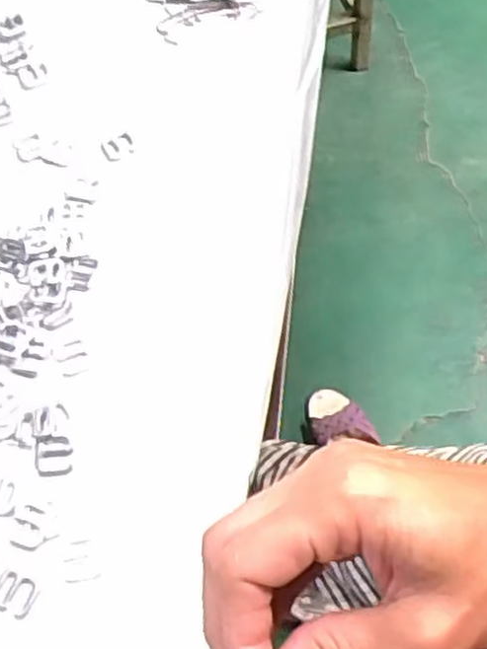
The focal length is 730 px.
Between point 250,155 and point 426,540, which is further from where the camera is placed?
point 250,155

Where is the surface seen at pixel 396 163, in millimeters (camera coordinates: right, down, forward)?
(295, -311, 1383)

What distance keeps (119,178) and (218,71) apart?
0.096 metres

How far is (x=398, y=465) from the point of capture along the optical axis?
0.217m

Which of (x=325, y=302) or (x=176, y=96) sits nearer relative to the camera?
(x=176, y=96)

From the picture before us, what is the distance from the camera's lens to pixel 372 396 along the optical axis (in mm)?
1164

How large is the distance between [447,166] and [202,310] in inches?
44.23

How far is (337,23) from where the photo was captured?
1.377m

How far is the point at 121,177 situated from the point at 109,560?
19.8cm

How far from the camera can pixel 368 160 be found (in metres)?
1.389

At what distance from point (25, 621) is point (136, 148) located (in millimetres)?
241

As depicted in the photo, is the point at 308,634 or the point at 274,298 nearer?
the point at 308,634

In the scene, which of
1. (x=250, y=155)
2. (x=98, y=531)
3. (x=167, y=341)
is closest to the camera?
(x=98, y=531)

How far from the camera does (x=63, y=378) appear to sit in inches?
13.49

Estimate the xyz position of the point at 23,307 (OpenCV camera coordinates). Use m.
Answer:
(-0.105, -0.008, 0.355)

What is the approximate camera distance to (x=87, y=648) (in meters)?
0.294

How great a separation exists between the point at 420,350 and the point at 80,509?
96.7 centimetres

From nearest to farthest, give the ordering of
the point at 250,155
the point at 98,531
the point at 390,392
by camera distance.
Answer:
the point at 98,531 → the point at 250,155 → the point at 390,392

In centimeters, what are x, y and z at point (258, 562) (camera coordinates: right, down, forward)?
(0.4, 6.8, 20.9)

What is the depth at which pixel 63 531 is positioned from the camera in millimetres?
312

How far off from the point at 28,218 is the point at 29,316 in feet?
0.191

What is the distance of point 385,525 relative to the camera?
0.203 m

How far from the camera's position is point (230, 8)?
1.451 ft
